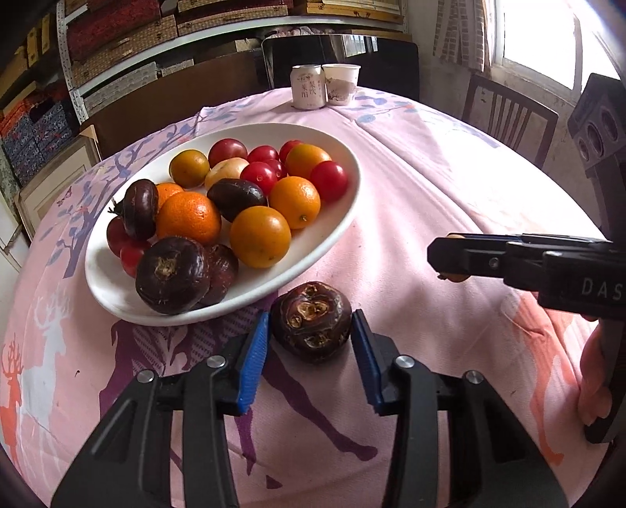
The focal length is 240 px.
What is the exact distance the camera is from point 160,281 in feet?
0.320

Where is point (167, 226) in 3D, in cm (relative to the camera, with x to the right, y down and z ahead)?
(-9.1, -2.0, 13.4)

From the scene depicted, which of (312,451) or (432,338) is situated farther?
(432,338)

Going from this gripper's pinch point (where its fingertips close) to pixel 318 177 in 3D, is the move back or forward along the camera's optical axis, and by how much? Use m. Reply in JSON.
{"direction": "forward", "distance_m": 0.039}

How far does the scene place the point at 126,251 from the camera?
0.136 meters

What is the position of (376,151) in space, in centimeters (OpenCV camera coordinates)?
(8.0, -12.7, 26.1)

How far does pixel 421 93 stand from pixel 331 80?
133.1cm

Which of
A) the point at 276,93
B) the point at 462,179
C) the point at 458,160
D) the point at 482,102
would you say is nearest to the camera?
the point at 462,179

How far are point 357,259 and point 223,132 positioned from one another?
235 millimetres

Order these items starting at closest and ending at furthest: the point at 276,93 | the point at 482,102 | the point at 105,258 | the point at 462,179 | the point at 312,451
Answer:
the point at 312,451
the point at 105,258
the point at 462,179
the point at 276,93
the point at 482,102

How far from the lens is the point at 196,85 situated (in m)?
0.794

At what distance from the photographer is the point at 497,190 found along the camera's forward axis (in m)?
0.203

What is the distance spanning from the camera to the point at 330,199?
0.175 meters

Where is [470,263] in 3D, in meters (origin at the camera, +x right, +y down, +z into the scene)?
(0.078, 0.003, 0.099)

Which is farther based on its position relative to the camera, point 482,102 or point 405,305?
point 482,102

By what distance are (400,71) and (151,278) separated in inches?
61.61

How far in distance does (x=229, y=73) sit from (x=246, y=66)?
0.283 ft

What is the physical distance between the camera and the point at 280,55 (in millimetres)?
1727

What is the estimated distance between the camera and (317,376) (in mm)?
116

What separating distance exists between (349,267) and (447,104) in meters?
1.578

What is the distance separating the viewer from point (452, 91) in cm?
100.6

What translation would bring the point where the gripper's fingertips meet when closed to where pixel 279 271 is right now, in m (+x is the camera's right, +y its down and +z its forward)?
(-0.018, -0.026, 0.013)

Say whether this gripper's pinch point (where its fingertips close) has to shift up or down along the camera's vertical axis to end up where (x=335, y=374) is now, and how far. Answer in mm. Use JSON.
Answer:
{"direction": "down", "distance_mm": 27}

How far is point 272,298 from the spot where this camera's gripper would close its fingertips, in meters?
0.029

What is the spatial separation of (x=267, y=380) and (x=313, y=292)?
2.15 inches

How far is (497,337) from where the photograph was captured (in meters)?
0.111

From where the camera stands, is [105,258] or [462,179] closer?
[105,258]
